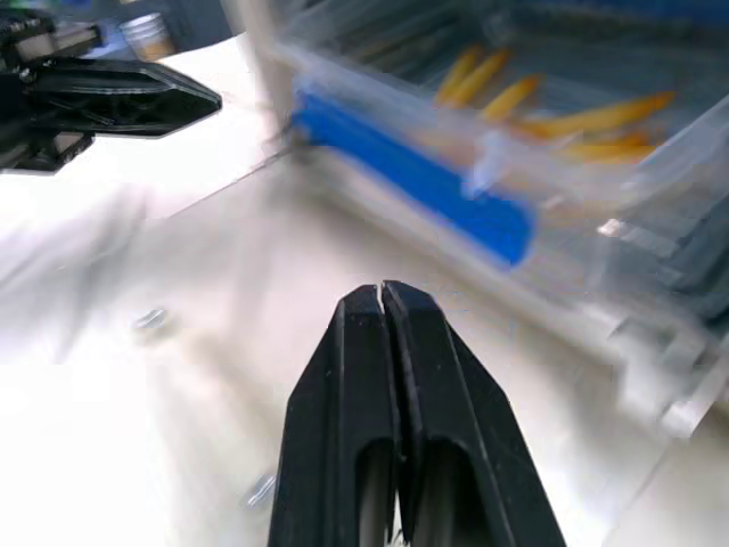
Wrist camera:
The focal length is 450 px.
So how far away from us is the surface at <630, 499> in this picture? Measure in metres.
0.135
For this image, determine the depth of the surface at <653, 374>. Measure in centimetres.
13.8
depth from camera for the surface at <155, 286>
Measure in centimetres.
26.6
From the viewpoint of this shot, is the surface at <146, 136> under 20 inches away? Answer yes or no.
Yes
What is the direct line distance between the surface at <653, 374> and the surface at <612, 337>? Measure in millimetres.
16
